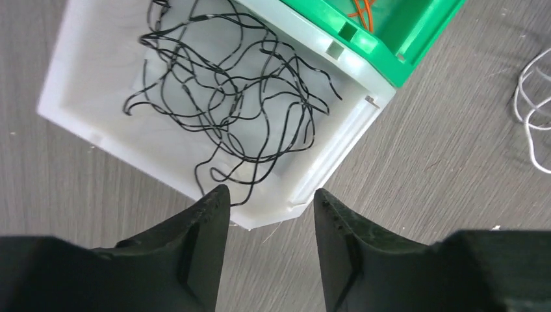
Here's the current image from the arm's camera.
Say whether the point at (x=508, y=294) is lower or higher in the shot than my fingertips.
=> Lower
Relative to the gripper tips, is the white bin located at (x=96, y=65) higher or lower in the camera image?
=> Higher
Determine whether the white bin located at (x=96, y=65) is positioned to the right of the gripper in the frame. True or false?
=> False
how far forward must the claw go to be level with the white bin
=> 2.5 inches
